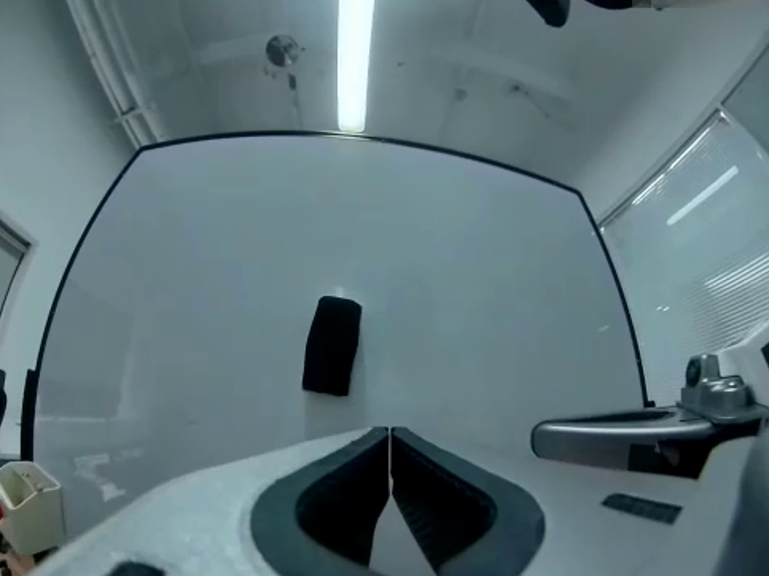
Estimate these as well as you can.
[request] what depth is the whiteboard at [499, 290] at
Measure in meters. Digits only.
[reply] 0.357
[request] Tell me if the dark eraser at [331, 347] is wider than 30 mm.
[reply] Yep
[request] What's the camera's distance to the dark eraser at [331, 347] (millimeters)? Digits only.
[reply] 259
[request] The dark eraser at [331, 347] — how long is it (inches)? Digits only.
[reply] 4.4
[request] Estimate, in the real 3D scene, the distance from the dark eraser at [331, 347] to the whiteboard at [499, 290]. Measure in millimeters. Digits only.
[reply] 266
